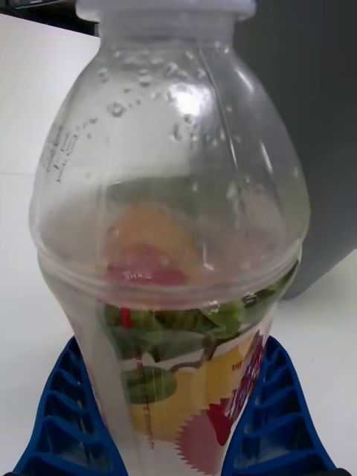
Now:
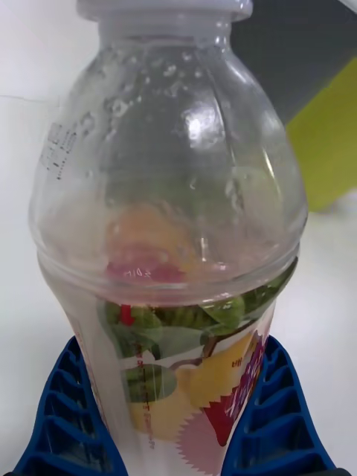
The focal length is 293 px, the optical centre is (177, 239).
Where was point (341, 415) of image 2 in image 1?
out of view
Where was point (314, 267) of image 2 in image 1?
out of view
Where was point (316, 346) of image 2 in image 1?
out of view
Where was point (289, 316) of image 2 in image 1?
out of view
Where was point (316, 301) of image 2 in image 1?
out of view
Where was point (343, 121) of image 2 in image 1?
out of view
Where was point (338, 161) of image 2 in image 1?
out of view
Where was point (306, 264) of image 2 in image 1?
out of view
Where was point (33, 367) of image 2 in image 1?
out of view
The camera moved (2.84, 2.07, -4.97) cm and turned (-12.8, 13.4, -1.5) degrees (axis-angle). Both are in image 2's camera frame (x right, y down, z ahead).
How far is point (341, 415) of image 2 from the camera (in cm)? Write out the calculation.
Match in image 1: out of view, so can't triangulate
Estimated depth ≈ 28.1 cm
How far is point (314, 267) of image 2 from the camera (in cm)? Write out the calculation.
Match in image 1: out of view, so can't triangulate
Estimated depth ≈ 39.3 cm
